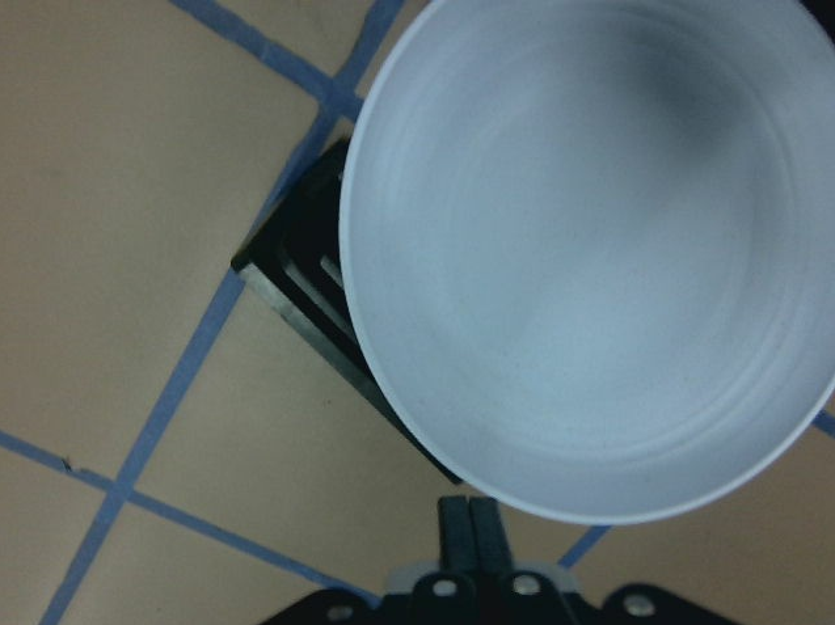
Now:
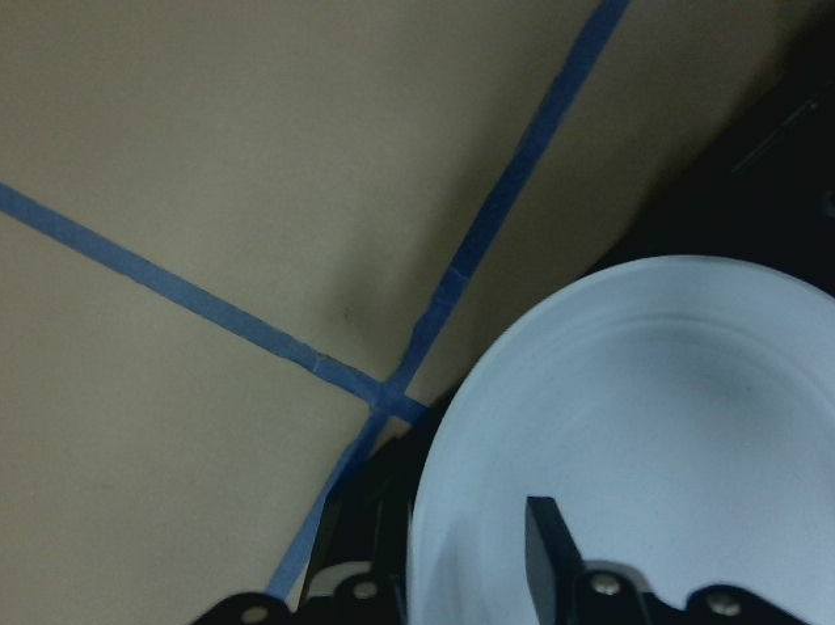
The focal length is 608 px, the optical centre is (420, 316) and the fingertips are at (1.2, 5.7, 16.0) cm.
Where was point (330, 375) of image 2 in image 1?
[280, 64]
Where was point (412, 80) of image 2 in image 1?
out of view
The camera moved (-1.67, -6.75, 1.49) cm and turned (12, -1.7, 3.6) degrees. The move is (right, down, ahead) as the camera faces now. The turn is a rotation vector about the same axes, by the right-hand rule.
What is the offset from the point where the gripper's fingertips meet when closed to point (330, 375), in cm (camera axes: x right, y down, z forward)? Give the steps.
Match in image 1: (280, 64)
Lens distortion: small
Corrected for the turn = (280, 64) rotated by (-12, 1.7, -3.6) degrees = (296, 212)
Shift in y = 212 - 375 = -163 px
Pixels from centre = 212 - 316 = -104 px
Depth = (focal length × move down - pixels from centre × move ahead) / shift = (608 × (-6.75) - (-104) × 1.49) / (-163) = (-4104 - (-154.96)) / (-163) = -3949.04 / (-163) = 24.2 cm
Right of the camera = (x - centre x) × depth / focal length = (330 - 420) × 24.2 / 608 = -3.6 cm
Down from the camera = (y - centre y) × depth / focal length = (375 - 316) × 24.2 / 608 = 2.3 cm
From the fingertips = (right, down, depth) - fingertips = (-3.6, 2.3, 24.2) - (1.2, 5.7, 16.0) = (-4.8, -3.4, 8.2) cm
Between the fingers? no
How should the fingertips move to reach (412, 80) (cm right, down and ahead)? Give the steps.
Match in image 1: out of view, so can't triangulate
Depth by eye ≈ 21.9 cm
Right of the camera = (x - centre x) × depth / focal length = (412 - 420) × 21.9 / 608 = -0.3 cm
Down from the camera = (y - centre y) × depth / focal length = (80 - 316) × 21.9 / 608 = -8.5 cm
From the fingertips = (right, down, depth) - fingertips = (-0.3, -8.5, 21.9) - (1.2, 5.7, 16.0) = (-1.5, -14.2, 5.9) cm
Between the fingers? no
